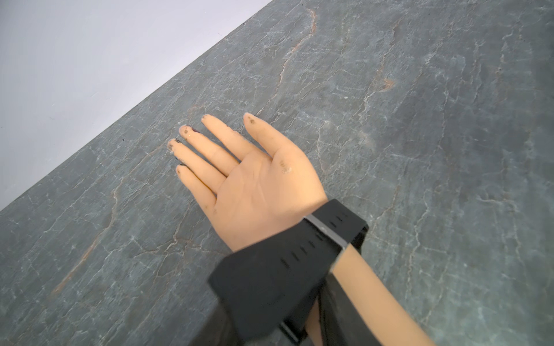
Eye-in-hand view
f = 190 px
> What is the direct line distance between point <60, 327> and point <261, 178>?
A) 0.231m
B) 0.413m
A
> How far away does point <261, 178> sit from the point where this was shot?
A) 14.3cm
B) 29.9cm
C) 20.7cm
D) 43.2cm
A
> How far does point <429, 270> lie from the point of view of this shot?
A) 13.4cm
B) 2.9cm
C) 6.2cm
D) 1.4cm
A
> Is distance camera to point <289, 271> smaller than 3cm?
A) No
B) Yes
A
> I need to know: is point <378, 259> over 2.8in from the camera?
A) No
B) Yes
B
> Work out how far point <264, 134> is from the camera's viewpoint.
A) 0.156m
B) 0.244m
A
